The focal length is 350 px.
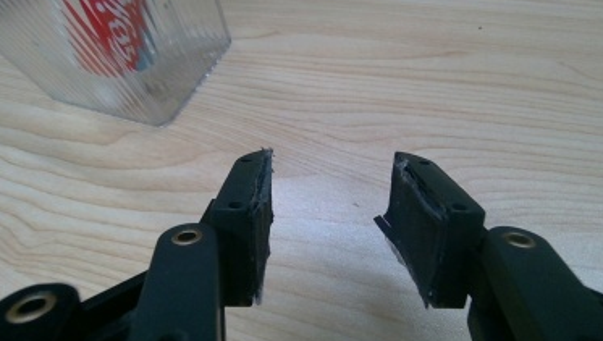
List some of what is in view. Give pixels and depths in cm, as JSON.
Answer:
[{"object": "holder", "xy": [107, 47], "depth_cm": 15.2}]

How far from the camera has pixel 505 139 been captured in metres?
0.155

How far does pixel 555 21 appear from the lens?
0.626 ft

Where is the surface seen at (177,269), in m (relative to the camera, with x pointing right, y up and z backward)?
(-0.022, -0.017, -0.062)

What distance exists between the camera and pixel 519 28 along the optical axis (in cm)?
19.3

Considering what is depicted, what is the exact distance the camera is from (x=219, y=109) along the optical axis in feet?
0.639

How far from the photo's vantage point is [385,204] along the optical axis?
148mm

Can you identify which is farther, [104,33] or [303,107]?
[303,107]

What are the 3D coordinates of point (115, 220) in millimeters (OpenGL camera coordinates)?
(-88, -24, -165)

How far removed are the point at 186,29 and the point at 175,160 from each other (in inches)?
2.76

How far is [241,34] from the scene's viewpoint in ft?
0.755

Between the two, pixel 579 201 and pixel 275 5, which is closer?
pixel 579 201

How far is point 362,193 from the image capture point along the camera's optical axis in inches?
5.99

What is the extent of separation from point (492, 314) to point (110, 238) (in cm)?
15.5

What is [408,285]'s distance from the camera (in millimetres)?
129

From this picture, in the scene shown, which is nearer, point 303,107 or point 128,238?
point 128,238

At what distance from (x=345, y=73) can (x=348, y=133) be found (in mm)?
43

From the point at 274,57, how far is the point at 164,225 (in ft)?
0.381
